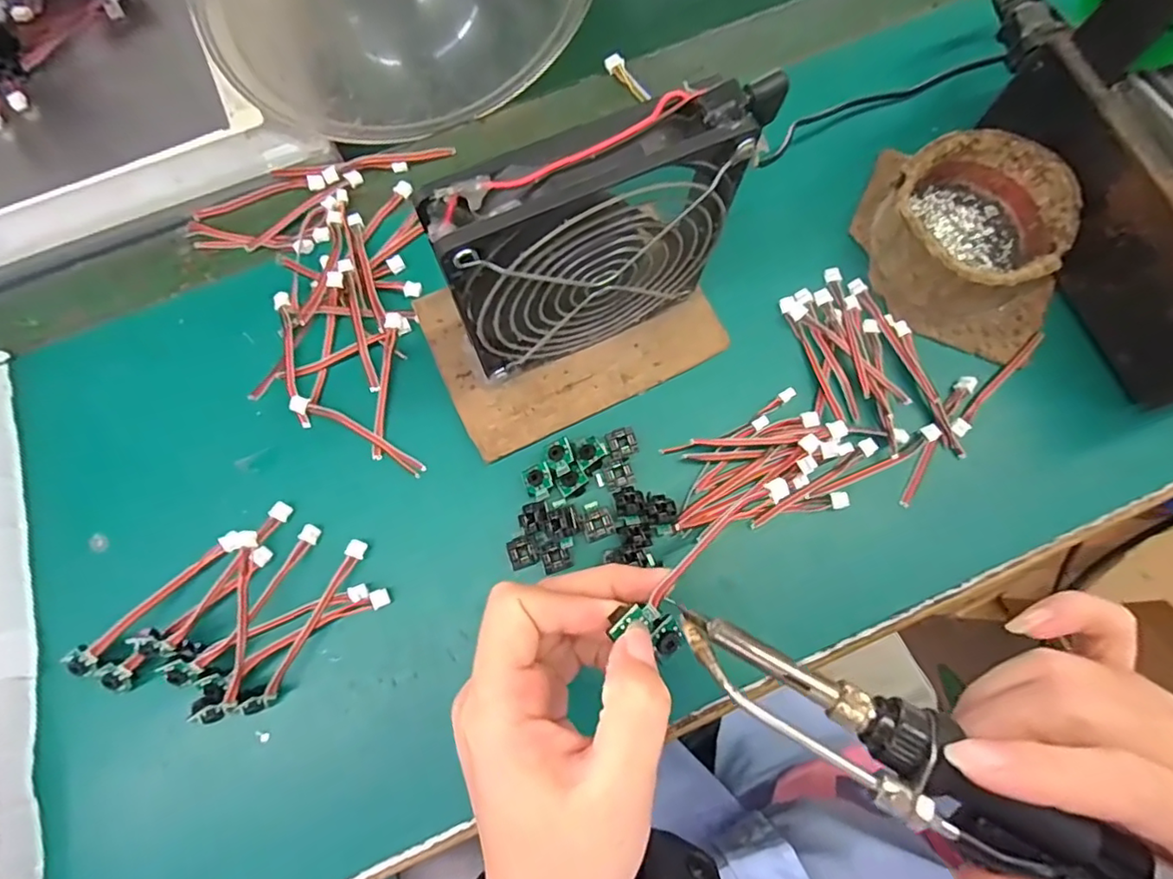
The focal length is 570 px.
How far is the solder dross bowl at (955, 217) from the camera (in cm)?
29.6
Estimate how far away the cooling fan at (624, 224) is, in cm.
24.3
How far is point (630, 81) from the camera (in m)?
0.34
